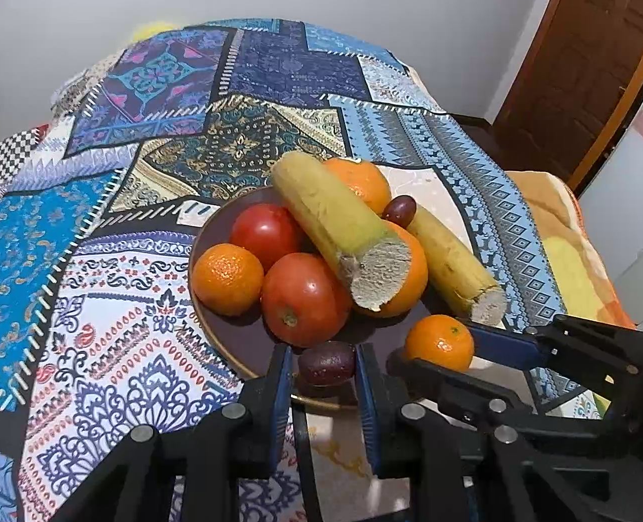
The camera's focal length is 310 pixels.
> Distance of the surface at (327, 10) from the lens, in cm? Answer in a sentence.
The depth of the surface at (327, 10) is 101.8cm.
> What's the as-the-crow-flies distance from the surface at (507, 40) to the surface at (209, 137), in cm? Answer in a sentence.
The surface at (209, 137) lies at a distance from the surface at (507, 40) of about 212.3cm.
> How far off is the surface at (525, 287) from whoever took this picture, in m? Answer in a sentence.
The distance between the lens and the surface at (525, 287) is 0.232m.
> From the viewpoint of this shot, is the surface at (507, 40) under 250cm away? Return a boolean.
true
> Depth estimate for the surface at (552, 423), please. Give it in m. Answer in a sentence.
Relative to the camera, the surface at (552, 423) sits at a depth of 0.073m.
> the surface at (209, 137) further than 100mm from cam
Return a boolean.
true
